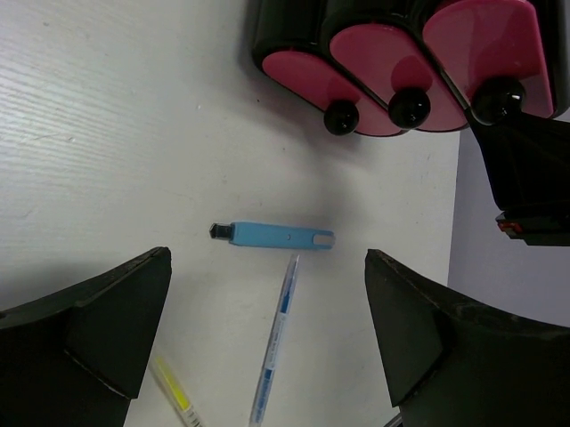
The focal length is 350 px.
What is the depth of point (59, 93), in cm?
17.2
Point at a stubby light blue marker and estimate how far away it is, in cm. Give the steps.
Pixel: (256, 235)
Opposite edges: (271, 248), (272, 225)
Span in pixels = √((272 − 271)² + (248 − 225)²) = 23 px
Real span ≈ 1.8 cm
Distance = focal length × real span ÷ span in pixels = 350 × 1.8 ÷ 23 = 27.4 cm
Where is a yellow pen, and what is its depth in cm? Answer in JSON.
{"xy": [161, 369], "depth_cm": 22.3}
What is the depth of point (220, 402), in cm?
26.5
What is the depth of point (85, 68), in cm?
18.0
